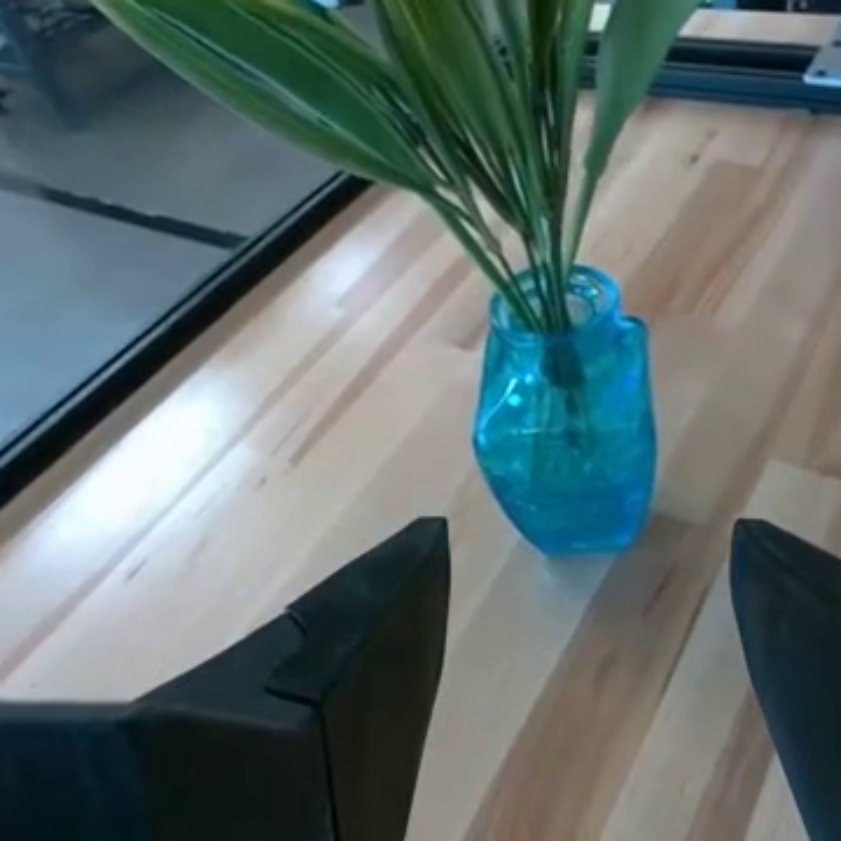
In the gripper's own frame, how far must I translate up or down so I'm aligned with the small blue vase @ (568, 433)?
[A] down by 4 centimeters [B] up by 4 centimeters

[A]

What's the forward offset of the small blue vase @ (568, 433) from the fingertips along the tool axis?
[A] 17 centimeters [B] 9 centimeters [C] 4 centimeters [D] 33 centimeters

[A]

